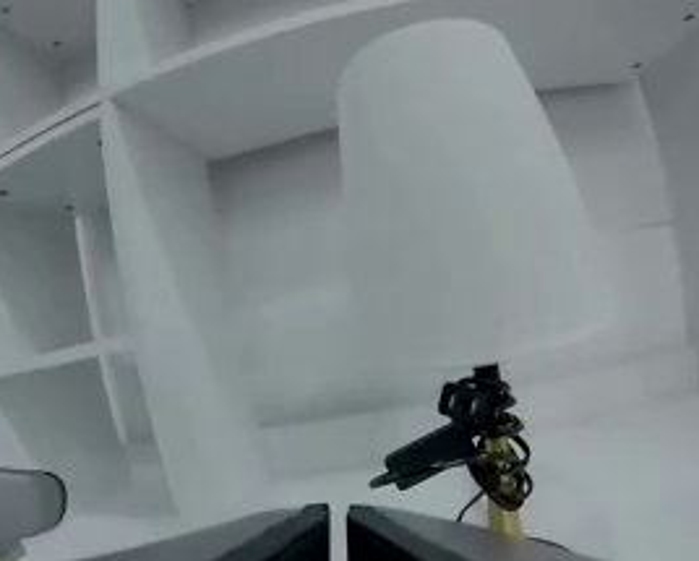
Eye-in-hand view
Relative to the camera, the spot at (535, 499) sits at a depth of 50cm.
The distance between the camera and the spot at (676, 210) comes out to 68cm.
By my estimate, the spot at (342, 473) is 72cm from the camera.
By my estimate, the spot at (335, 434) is 74cm from the camera.
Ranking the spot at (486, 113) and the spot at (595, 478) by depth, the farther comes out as the spot at (595, 478).
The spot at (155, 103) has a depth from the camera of 51cm.
